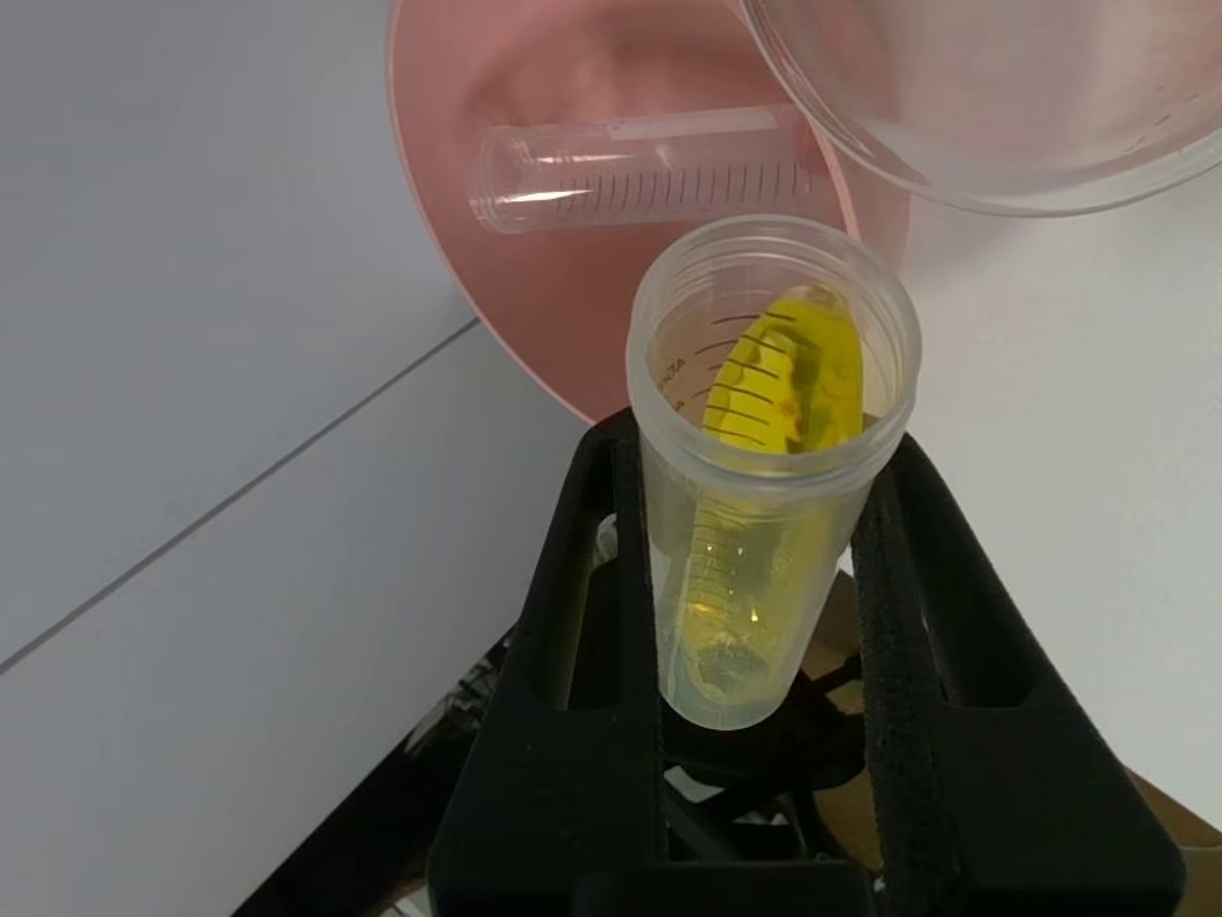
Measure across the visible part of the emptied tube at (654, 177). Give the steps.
Real span ≈ 3.0 cm
Opposite edges: (653, 116), (656, 224)
Span in pixels = √((656 − 653)² + (224 − 116)²) = 108 px
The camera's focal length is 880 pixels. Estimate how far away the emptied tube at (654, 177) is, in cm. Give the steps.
Distance from the camera = focal length × real span ÷ span in pixels = 880 × 3.0 ÷ 108 = 24.4 cm
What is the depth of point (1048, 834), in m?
0.07
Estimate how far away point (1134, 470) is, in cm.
26.1
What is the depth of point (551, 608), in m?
0.09
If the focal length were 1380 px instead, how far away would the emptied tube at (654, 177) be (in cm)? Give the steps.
Distance from the camera = focal length × real span ÷ span in pixels = 1380 × 3.0 ÷ 108 = 38.3 cm
